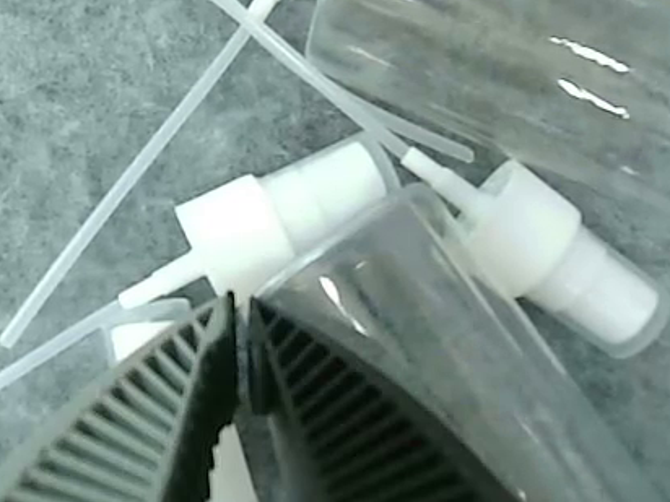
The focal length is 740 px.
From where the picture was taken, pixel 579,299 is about 0.14 meters away.
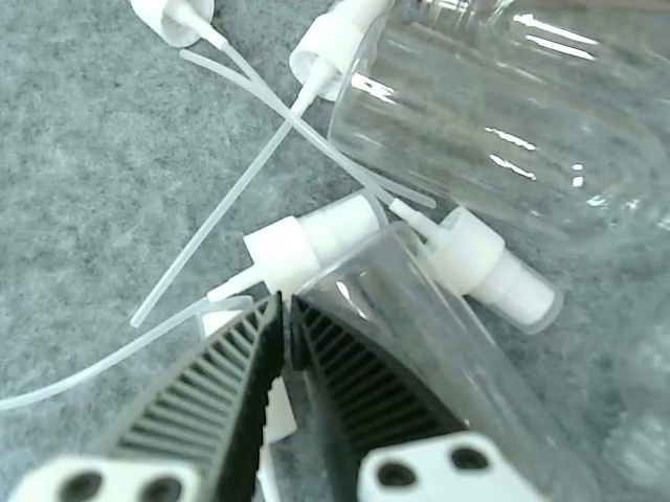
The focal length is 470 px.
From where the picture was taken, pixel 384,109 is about 0.14 meters away.
